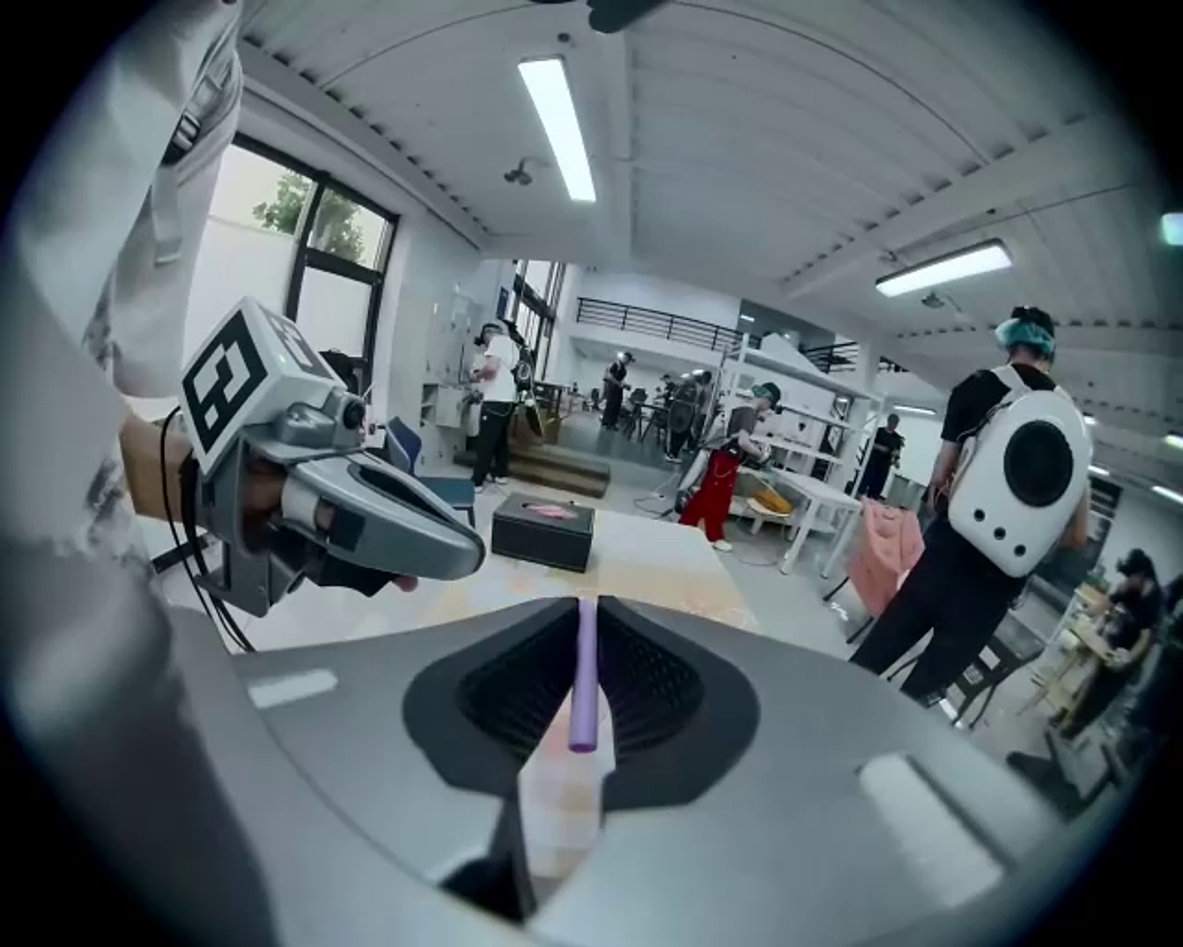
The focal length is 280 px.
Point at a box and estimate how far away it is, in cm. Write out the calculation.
Location: (531, 528)
Edges: (494, 521), (590, 540)
Size in pixels = √((590 − 494)² + (540 − 521)²) = 98 px
Actual size ≈ 19.6 cm
Depth = focal length × actual size / size in pixels = 280 × 19.6 / 98 = 56.0 cm
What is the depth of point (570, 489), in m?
3.004
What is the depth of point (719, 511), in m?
2.218
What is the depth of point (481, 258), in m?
3.138
